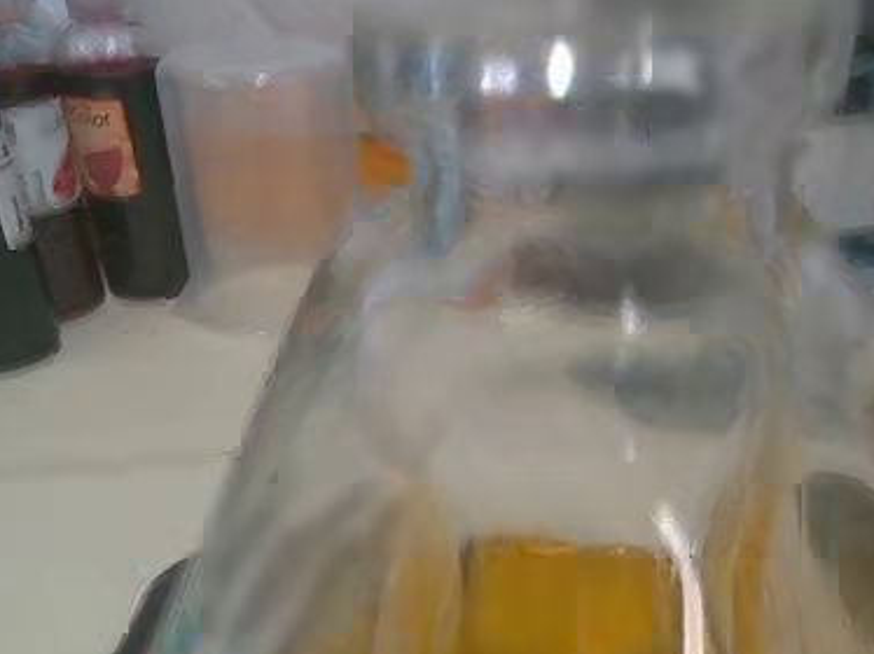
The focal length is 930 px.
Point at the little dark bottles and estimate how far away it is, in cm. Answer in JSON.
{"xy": [108, 169], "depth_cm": 32.9}
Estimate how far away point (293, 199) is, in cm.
32.1
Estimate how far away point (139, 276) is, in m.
0.35
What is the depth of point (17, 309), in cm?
30.5
